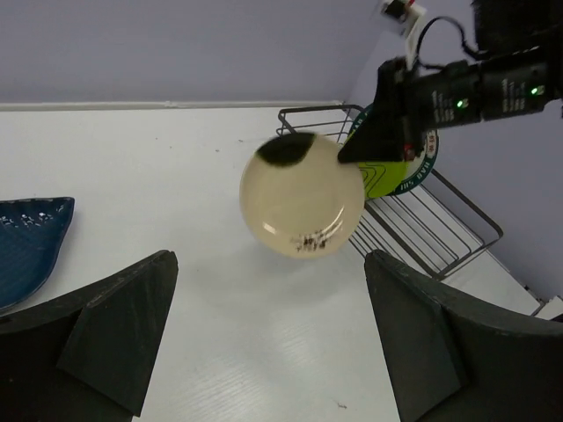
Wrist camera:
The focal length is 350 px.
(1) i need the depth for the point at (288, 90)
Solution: 35.8 inches
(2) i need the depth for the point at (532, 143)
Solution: 27.7 inches
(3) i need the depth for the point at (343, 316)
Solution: 19.8 inches
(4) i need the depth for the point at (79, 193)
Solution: 19.2 inches
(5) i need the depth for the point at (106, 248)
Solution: 17.6 inches
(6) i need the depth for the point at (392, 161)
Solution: 15.0 inches
